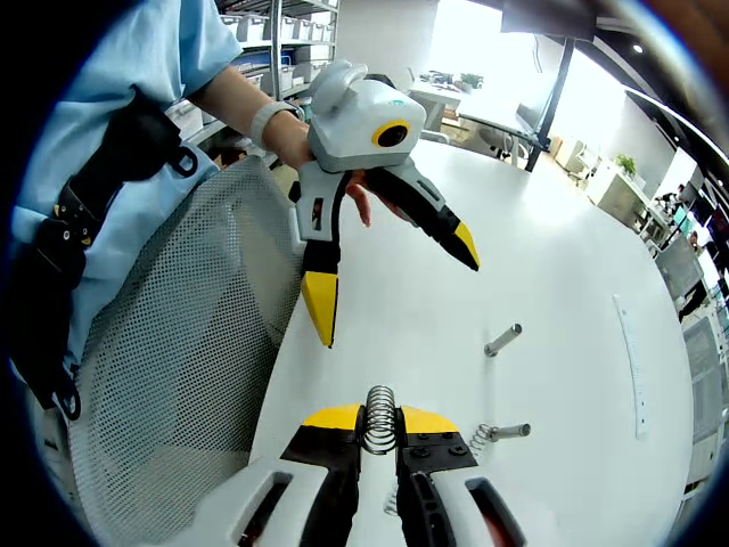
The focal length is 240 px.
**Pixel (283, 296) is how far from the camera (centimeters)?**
Estimated at 30.2 cm.

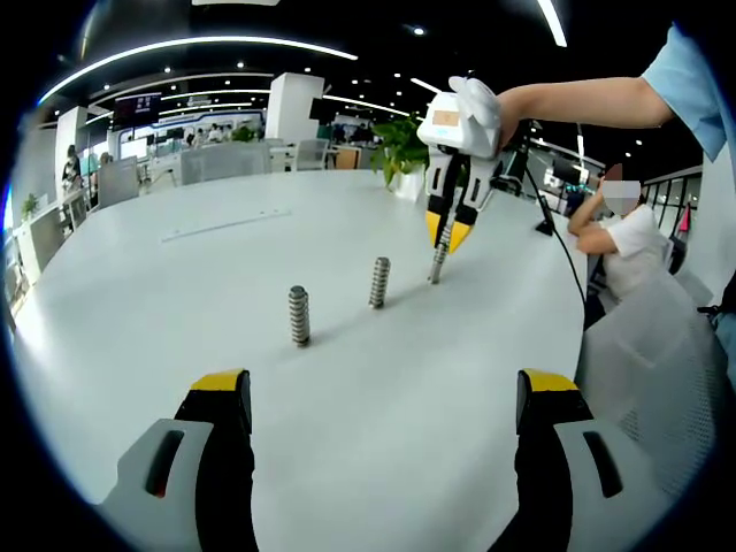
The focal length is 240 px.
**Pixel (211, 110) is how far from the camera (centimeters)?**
Estimated at 400.7 cm.

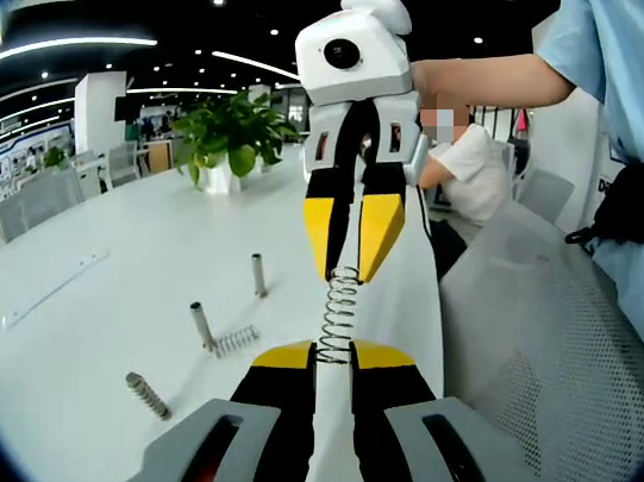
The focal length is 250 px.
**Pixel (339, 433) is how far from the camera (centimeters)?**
Estimated at 15.6 cm.

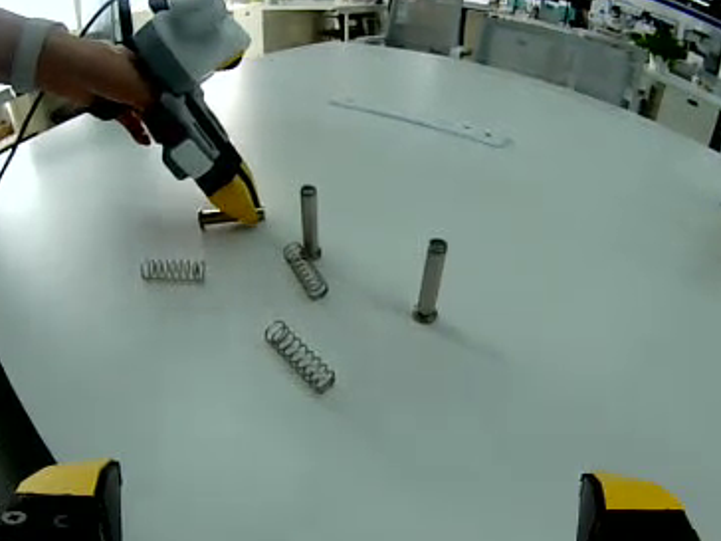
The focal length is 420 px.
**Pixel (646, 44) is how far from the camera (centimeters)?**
Estimated at 220.4 cm.

